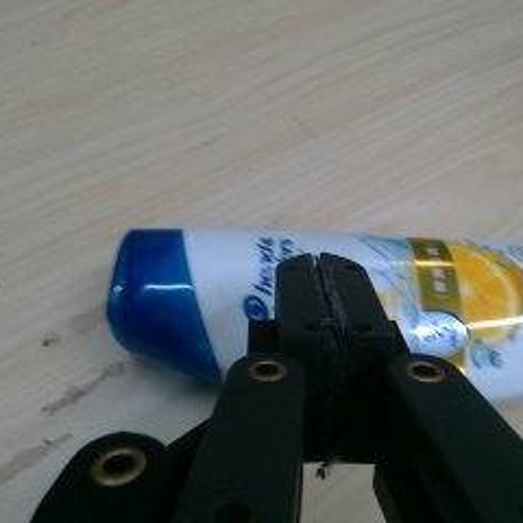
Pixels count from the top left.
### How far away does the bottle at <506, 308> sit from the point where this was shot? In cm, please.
Around 15.0 cm.

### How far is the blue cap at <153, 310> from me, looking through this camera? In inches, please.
It's 5.8 in away.

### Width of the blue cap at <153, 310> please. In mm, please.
28 mm wide.

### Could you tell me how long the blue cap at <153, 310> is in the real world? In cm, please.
Around 4.7 cm, longest side.

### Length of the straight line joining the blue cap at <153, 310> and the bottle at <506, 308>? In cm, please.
Roughly 11.1 cm.

